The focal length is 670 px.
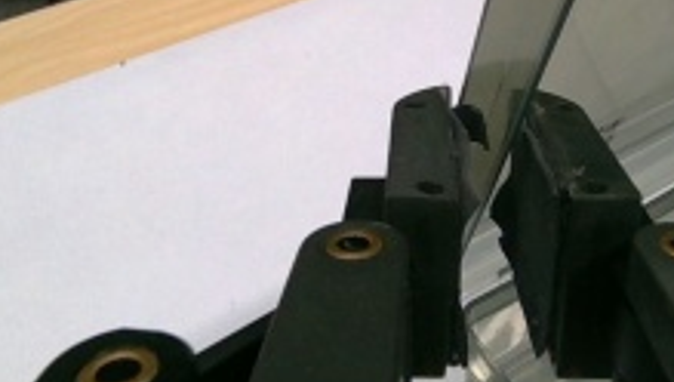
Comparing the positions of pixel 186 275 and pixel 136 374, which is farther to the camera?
pixel 186 275

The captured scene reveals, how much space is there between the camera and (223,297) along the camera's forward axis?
21.2 centimetres

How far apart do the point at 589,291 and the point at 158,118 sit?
21.7cm

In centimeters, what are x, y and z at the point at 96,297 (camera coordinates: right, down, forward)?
(-7.2, 3.2, 21.9)

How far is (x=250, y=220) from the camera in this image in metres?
0.230

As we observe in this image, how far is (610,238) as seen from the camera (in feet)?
0.252

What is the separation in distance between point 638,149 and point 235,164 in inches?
5.47

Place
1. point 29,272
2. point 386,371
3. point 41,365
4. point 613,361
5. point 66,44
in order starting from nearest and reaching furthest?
point 386,371
point 613,361
point 41,365
point 29,272
point 66,44

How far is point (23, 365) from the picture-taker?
0.681 feet

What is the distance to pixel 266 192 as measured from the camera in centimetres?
23.7

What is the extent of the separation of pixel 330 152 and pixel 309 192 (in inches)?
0.76

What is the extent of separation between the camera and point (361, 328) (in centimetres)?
6.2

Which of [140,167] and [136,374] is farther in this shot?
[140,167]

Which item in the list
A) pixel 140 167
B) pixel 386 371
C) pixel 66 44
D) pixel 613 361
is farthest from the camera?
pixel 66 44

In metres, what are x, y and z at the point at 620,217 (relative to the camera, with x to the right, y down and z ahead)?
(0.034, 0.003, 0.076)

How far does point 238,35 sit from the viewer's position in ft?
0.973

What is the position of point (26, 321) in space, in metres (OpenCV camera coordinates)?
(-0.091, 0.038, 0.217)

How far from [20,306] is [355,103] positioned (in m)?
0.129

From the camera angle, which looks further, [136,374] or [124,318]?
[124,318]

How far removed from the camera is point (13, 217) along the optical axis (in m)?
0.245

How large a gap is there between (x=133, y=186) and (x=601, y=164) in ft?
0.641

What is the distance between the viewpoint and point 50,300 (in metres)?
0.221
